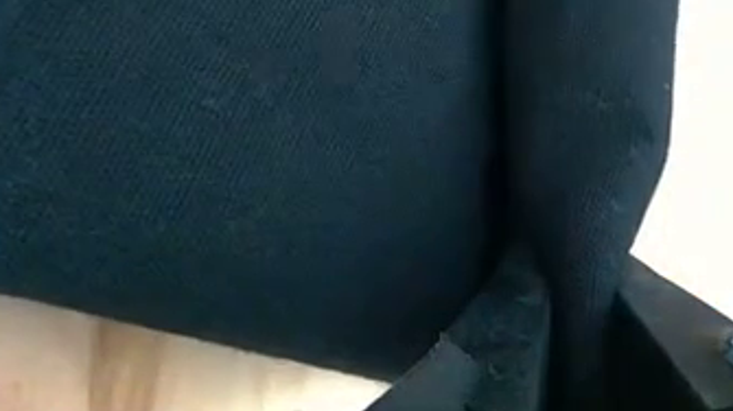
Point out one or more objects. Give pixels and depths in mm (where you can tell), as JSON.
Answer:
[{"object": "napkin", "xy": [567, 261], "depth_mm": 92}, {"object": "cloth", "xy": [550, 392]}]

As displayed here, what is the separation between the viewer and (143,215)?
8.8 cm

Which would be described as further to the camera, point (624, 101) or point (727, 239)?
point (727, 239)

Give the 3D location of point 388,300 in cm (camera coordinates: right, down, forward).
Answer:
(0.4, 1.4, 10.5)

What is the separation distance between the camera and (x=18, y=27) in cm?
8.0

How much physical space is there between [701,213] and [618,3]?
0.084 m

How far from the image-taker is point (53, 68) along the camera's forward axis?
0.268 feet

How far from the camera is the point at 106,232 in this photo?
86mm

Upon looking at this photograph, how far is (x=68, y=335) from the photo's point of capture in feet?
0.285

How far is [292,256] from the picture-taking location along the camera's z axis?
0.098m

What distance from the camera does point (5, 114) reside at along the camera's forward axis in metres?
0.080

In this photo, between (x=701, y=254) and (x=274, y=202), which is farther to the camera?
(x=701, y=254)

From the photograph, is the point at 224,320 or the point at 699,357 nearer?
the point at 699,357

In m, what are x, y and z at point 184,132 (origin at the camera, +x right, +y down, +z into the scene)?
(-0.021, -0.009, 0.090)

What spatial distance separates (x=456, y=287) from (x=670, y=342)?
0.045m

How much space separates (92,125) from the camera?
8.4 cm

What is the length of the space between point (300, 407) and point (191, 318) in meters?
0.022
